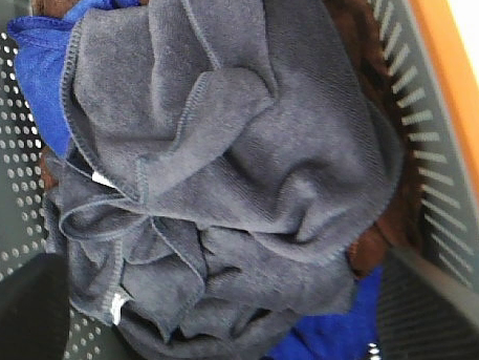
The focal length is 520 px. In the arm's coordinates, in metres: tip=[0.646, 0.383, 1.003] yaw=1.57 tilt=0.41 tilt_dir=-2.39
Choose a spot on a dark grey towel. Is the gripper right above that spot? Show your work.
Dark grey towel: at (215, 102)
Going straight down, the gripper lands at: (303, 192)
Offset right in the image ≈ -0.040 m
Offset up in the image ≈ 0.048 m
Image right, in the arm's axes = (cos(yaw), sin(yaw)) = (cos(1.57), sin(1.57)) = (0.001, 1.000)
Image up, in the arm's axes = (-sin(yaw), cos(yaw)) = (-1.000, 0.001)
Move = offset right * image right + offset up * image up = -0.040 * (0.001, 1.000) + 0.048 * (-1.000, 0.001) = (-0.048, -0.040) m
New position = tip + move = (0.646, 0.383) + (-0.048, -0.040) = (0.598, 0.343) m
Distance to move = sqrt((-0.048)^2 + (-0.040)^2) = 0.062 m
Lined up (within 0.02 m)? 0.062 >= 0.02, so no
